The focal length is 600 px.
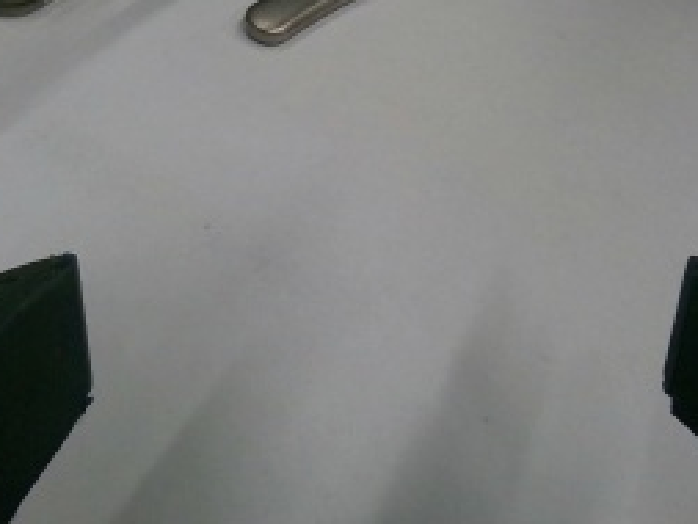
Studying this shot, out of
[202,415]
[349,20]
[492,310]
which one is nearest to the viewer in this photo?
[202,415]

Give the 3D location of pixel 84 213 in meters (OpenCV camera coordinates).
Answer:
(-0.066, -0.012, 0.144)

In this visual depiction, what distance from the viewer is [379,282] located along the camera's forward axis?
149 millimetres

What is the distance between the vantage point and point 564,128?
0.652ft

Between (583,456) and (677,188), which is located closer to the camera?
(583,456)

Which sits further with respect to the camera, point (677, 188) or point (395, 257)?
point (677, 188)

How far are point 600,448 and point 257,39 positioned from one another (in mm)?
155

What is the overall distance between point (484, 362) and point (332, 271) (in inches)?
1.65

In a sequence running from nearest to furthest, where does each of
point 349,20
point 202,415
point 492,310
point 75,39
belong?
1. point 202,415
2. point 492,310
3. point 75,39
4. point 349,20

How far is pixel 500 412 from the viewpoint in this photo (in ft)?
0.444

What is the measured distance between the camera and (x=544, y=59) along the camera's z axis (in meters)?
0.221

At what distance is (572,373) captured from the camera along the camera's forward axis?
145 mm

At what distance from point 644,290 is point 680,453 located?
44 millimetres

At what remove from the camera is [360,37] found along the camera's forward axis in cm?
20.8

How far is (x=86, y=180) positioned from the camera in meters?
0.151

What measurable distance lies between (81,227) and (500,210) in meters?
0.112

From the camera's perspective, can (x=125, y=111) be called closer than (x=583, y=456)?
No

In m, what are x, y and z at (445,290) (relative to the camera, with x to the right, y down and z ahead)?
(0.024, 0.007, 0.151)

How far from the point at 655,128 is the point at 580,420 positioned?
0.394 feet

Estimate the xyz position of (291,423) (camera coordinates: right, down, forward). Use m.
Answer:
(-0.012, 0.033, 0.125)

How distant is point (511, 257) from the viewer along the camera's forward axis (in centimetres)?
16.2

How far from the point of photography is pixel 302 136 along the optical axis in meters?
0.174

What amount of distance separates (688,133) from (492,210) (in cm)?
9.1
